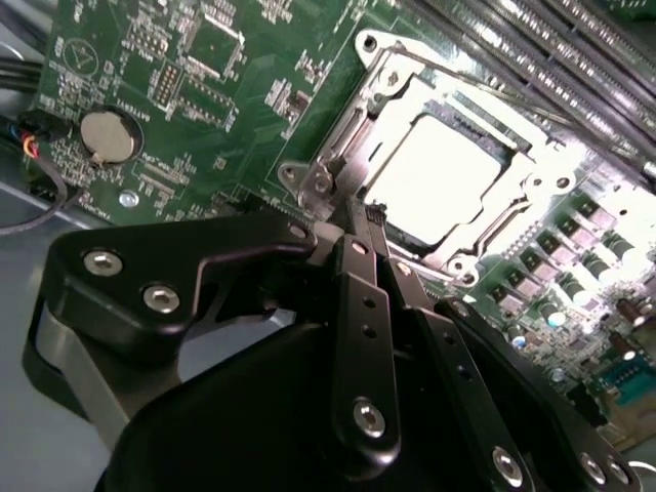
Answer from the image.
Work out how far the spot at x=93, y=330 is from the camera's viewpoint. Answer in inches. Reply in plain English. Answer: Along the camera's viewing axis, the spot at x=93, y=330 is 2.7in out.
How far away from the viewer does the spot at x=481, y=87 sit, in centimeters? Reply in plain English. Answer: The z-distance from the camera to the spot at x=481, y=87 is 14.3cm.
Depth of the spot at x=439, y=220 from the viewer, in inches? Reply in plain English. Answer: The spot at x=439, y=220 appears at a camera distance of 6.4in.
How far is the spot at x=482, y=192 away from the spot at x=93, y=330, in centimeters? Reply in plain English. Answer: The 3D distance between the spot at x=482, y=192 and the spot at x=93, y=330 comes to 13.9cm.
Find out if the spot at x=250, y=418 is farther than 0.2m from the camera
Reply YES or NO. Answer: NO
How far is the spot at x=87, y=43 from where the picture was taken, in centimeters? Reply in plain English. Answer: Looking through the camera, the spot at x=87, y=43 is about 14.2cm away.
